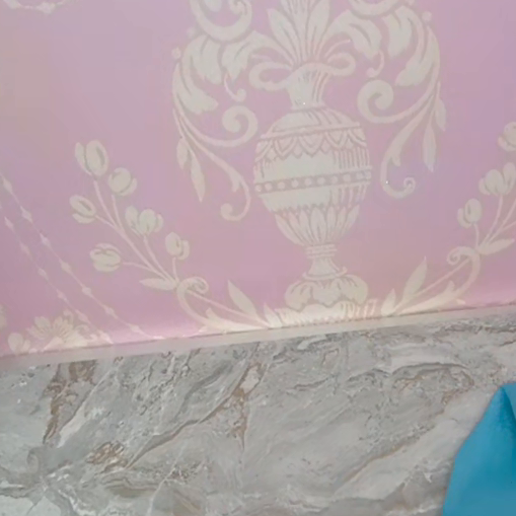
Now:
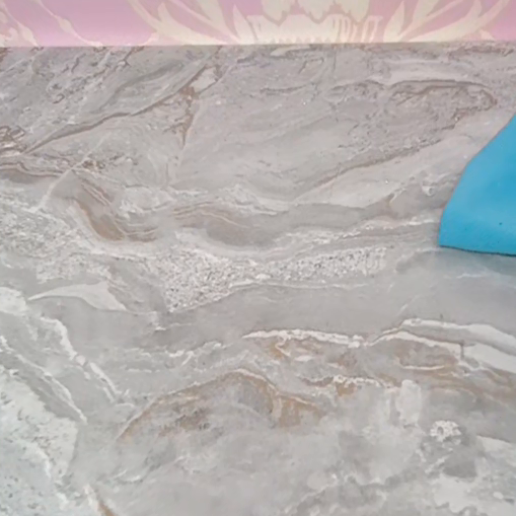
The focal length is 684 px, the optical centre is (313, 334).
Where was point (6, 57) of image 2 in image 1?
[96, 370]
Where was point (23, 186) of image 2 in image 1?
[131, 500]
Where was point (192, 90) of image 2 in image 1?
[242, 392]
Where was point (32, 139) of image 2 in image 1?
[130, 453]
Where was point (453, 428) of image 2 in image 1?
out of view
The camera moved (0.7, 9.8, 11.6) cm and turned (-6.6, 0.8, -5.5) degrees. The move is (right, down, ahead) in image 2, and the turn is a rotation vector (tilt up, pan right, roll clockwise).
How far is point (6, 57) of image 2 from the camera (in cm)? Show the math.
In image 1: (96, 370)
Lens distortion: small, but non-square pixels can throw off triangulation
Depth by eye ≈ 39.0 cm
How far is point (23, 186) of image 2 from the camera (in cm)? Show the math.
In image 1: (131, 500)
Lens distortion: small, but non-square pixels can throw off triangulation
Depth by eye ≈ 30.9 cm
